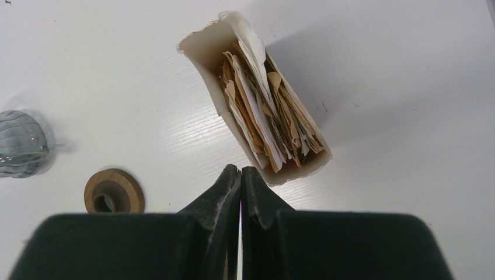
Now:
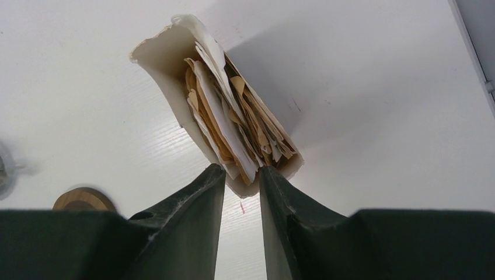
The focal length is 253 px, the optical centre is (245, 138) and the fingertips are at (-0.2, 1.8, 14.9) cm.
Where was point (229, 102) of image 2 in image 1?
[263, 96]
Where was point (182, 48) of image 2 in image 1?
[223, 42]
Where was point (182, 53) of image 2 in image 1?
[222, 47]
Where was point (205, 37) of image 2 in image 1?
[248, 33]
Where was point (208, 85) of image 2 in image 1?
[244, 78]
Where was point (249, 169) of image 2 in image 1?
[278, 160]
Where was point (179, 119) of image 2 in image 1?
[217, 107]
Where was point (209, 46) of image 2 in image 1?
[251, 42]
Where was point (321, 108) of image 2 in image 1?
[348, 110]
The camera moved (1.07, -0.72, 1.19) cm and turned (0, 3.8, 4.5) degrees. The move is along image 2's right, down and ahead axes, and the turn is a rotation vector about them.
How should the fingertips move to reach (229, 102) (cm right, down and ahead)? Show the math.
Same point in image 1: (263, 96)
Lens distortion: small
Without the rotation = (263, 96) rotated by (0, -3.8, -4.5) degrees = (243, 95)
Parallax in x = 243 − 229 = 14 px
Pixels from centre = 243 − 245 = -2 px
Depth = (focal length × move right − pixels from centre × move ahead) / parallax = (253 × 1.07 − (-2) × 1.19) / 14 = (270.71 − (-2.38)) / 14 = 273.09 / 14 = 19.5 cm
Right of the camera = (x − centre x) × depth / focal length = (229 − 245) × 19.5 / 253 = -1.2 cm
Down from the camera = (y − centre y) × depth / focal length = (102 − 138) × 19.5 / 253 = -2.8 cm
From the fingertips = (right, down, depth) − fingertips = (-1.2, -2.8, 19.5) − (-0.2, 1.8, 14.9) = (-1.0, -4.6, 4.6) cm
Would the fingertips close on that exact spot? no
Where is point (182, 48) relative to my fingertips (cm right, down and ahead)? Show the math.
Same point in image 1: (223, 42)
Lens distortion: small
Without the rotation = (223, 42) rotated by (0, -3.8, -4.5) degrees = (198, 44)
Parallax in x = 198 − 182 = 16 px
Pixels from centre = 198 − 245 = -47 px
Depth = (focal length × move right − pixels from centre × move ahead) / parallax = (253 × 1.07 − (-47) × 1.19) / 16 = (270.71 − (-55.93)) / 16 = 326.64 / 16 = 20.4 cm
Right of the camera = (x − centre x) × depth / focal length = (182 − 245) × 20.4 / 253 = -5.1 cm
Down from the camera = (y − centre y) × depth / focal length = (48 − 138) × 20.4 / 253 = -7.3 cm
From the fingertips = (right, down, depth) − fingertips = (-5.1, -7.3, 20.4) − (-0.2, 1.8, 14.9) = (-4.9, -9.1, 5.5) cm
Would the fingertips close on that exact spot? no
